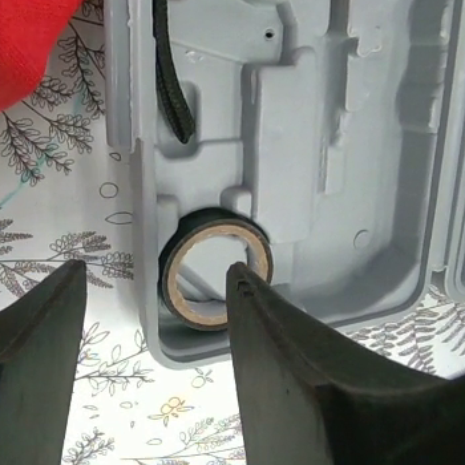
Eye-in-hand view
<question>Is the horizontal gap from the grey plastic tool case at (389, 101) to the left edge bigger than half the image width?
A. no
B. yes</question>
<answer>B</answer>
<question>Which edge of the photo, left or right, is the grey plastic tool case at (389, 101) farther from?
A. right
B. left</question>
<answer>B</answer>
